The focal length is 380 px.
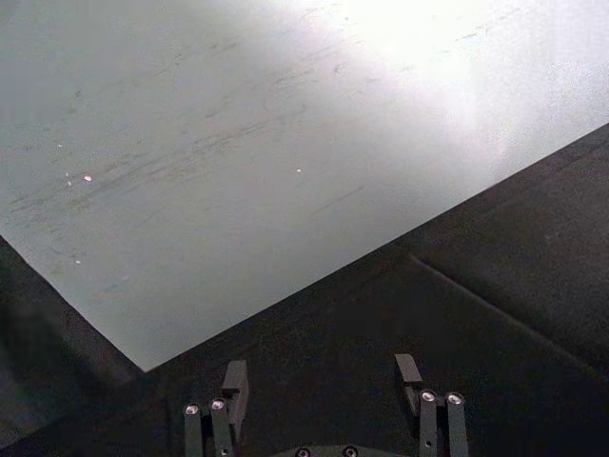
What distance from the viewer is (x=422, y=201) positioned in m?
0.81

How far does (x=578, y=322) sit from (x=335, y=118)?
1.690 ft

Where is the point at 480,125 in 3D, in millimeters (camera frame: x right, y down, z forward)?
(374, -210, 802)

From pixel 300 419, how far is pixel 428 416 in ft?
0.57

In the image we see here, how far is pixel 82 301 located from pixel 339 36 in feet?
2.08

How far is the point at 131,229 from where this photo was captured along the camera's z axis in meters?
0.63

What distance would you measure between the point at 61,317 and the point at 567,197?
2.177ft

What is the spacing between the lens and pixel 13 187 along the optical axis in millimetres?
558

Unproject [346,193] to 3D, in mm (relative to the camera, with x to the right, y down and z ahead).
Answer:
(80, -57, 741)

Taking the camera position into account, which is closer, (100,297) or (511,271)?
(511,271)

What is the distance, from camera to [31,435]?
1.233 feet

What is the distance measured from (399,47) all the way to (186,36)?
14.82 inches

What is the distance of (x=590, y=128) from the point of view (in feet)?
3.00

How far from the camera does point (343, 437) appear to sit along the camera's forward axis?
10.22 inches

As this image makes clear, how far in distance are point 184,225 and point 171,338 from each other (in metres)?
0.23

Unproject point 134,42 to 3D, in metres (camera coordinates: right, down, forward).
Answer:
(-0.256, -0.269, 0.554)

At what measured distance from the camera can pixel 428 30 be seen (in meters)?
0.70

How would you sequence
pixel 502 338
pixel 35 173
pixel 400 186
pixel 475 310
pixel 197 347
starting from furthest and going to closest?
pixel 400 186 → pixel 35 173 → pixel 197 347 → pixel 475 310 → pixel 502 338

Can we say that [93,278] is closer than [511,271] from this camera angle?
No

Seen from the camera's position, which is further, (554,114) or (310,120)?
(554,114)

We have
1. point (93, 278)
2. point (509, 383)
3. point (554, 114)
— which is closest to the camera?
point (509, 383)

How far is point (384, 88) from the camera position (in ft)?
2.31

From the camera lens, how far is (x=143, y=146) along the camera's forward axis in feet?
1.96
